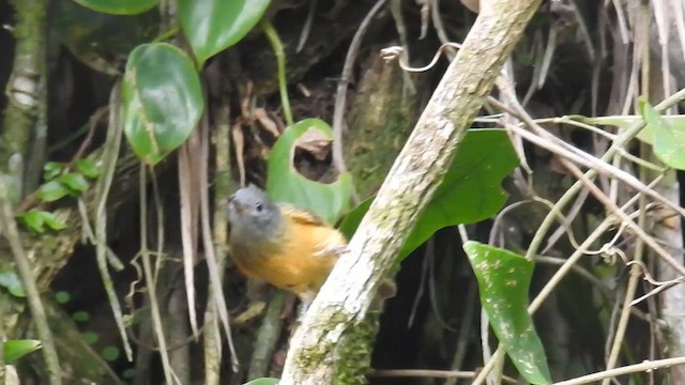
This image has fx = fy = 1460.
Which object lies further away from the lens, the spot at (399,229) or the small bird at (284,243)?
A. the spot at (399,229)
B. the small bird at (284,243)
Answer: B
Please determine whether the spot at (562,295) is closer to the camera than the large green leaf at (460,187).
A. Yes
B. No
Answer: B
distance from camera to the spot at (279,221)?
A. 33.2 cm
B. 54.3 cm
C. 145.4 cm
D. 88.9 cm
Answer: D
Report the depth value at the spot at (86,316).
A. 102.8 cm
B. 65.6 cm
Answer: A
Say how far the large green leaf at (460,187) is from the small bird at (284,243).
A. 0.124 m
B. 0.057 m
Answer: A
